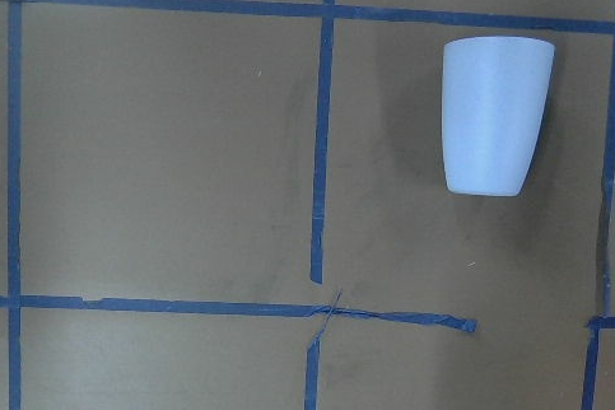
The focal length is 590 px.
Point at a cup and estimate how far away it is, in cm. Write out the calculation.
Location: (494, 74)
Edge pixels: (491, 195), (499, 37)
Span in the image = sqrt((499 - 491)**2 + (195 - 37)**2) = 158 px
True span ~ 10.6 cm
Distance = focal length * true span / span in the image = 590 * 10.6 / 158 = 39.6 cm
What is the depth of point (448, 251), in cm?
48.7
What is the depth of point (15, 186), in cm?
46.9
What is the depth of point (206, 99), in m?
0.466
